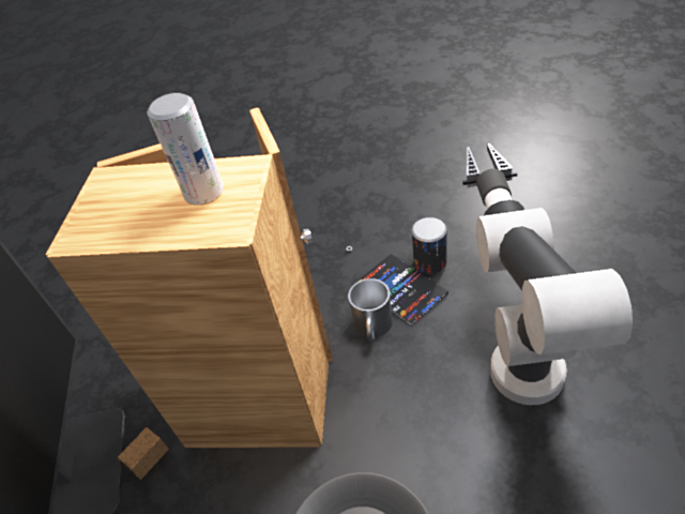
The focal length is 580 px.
Question: The box near 142,453 and point 641,197: how much farther off is the second one?
Answer: 0.34 m

Question: The book near 407,288 and point 45,240: how much farther off is the second one?
Answer: 0.29 m

Question: Point 102,352 and point 615,23: how much farther off is the second one?
Answer: 0.68 m

Question: Point 422,160 and point 590,25: how much farther off is the second one?
Answer: 0.38 m

Question: Point 141,218 and the can near 429,245: how much farther off is the second one?
Answer: 0.49 m

